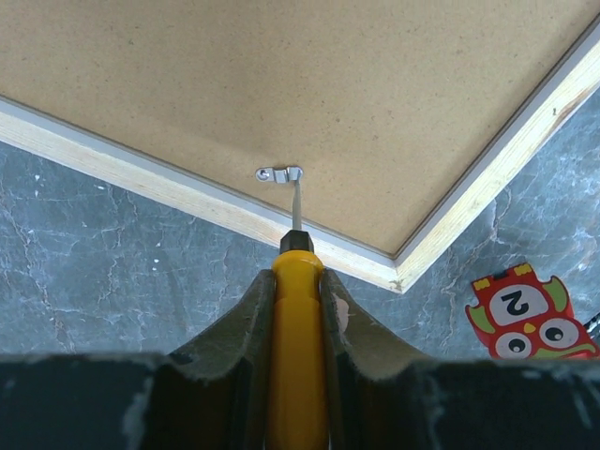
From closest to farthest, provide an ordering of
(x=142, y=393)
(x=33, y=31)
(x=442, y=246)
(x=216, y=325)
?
1. (x=142, y=393)
2. (x=216, y=325)
3. (x=33, y=31)
4. (x=442, y=246)

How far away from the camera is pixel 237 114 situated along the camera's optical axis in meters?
0.181

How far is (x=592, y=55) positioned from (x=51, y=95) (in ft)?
0.733

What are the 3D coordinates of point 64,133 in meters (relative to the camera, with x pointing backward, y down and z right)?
(-0.180, -0.041, -0.105)

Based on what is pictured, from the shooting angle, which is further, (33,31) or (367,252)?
(367,252)

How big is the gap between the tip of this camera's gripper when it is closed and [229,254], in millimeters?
105

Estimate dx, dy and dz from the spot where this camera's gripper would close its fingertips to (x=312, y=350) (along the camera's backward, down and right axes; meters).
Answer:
(0.043, 0.014, 0.004)

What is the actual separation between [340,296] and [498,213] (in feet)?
0.500

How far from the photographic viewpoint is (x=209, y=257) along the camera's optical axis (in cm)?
24.7

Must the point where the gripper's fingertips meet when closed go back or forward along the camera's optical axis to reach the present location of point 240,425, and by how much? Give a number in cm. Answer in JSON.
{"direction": "back", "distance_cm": 9.0}

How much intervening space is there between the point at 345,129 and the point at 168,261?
13.7cm

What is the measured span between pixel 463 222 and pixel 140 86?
164mm

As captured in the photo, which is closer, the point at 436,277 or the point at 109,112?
the point at 109,112

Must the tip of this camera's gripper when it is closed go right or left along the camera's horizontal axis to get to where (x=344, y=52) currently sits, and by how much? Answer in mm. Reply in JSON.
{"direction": "right", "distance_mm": 19}

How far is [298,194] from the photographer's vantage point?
0.189 m

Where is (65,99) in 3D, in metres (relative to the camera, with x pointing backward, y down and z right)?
(-0.178, -0.055, -0.103)

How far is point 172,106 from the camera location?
17.9cm

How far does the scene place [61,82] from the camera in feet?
0.568

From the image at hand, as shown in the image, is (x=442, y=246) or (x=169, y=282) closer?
(x=442, y=246)

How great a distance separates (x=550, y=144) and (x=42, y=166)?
258 millimetres

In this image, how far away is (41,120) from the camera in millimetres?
178

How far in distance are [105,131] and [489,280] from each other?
230 mm

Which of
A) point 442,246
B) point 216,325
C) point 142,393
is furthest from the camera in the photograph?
point 442,246

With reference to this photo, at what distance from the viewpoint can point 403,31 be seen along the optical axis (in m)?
0.159

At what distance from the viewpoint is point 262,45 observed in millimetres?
163

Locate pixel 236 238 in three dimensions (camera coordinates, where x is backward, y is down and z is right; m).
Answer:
(-0.237, 0.008, -0.037)

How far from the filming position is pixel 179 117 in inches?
7.16
